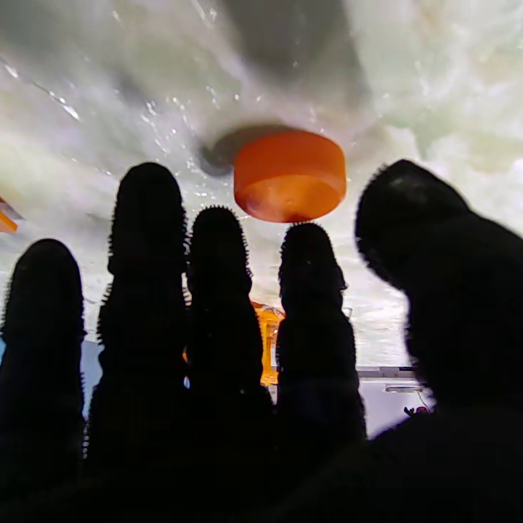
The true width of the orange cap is 3.2 centimeters.
